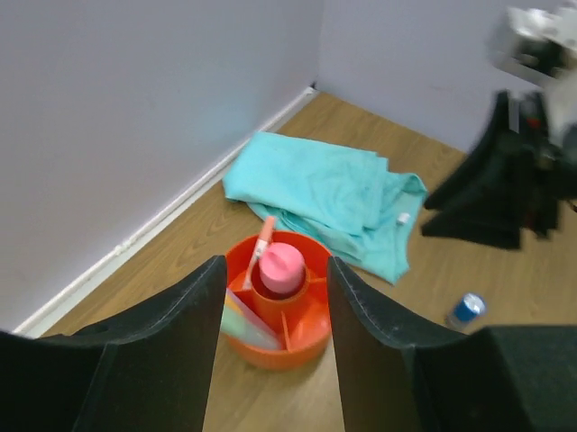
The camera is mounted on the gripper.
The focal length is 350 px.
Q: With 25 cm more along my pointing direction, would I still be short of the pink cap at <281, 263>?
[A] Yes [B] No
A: [B]
